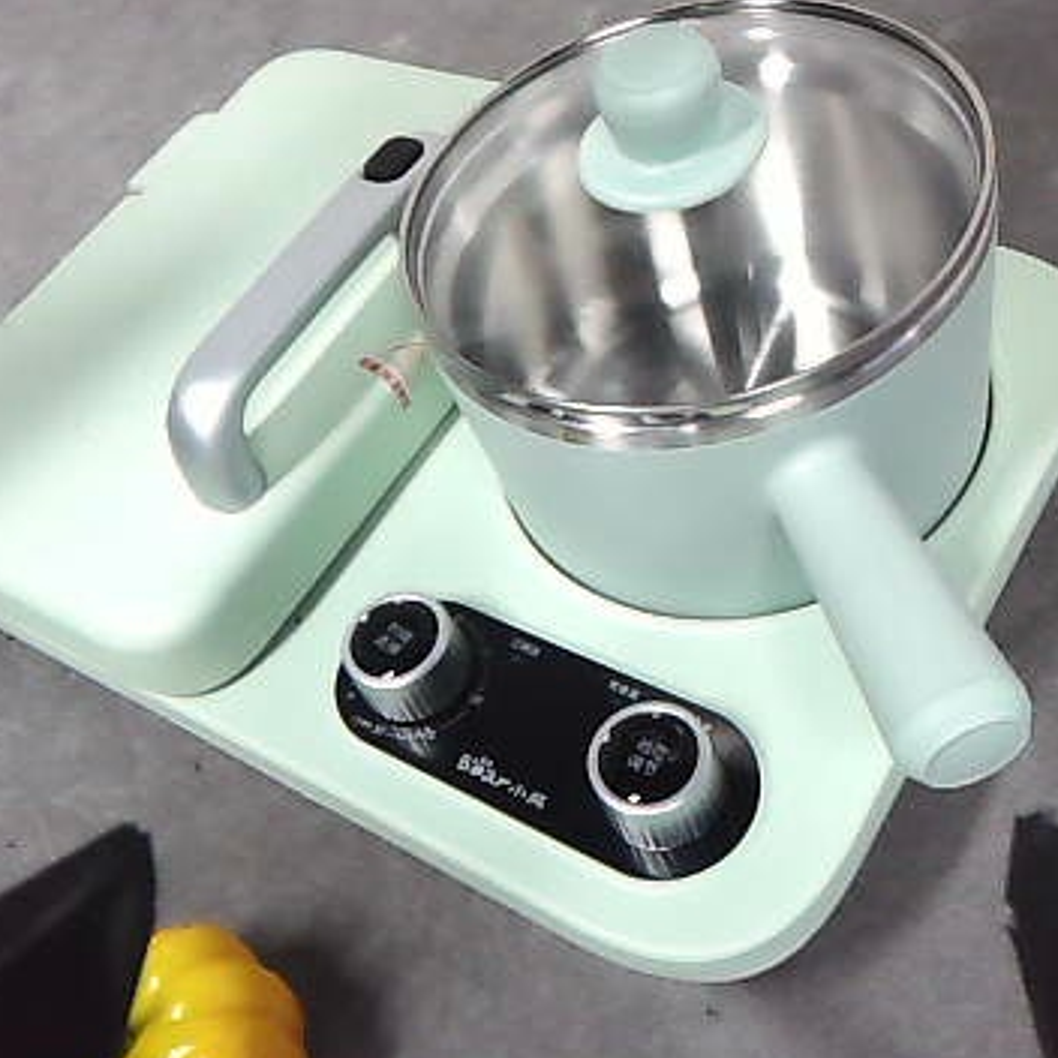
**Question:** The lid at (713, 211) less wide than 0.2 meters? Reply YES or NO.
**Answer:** YES

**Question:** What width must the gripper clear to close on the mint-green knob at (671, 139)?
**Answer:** 0.041 meters

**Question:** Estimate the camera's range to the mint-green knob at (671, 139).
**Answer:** 0.329 meters

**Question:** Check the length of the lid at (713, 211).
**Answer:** 0.154 meters

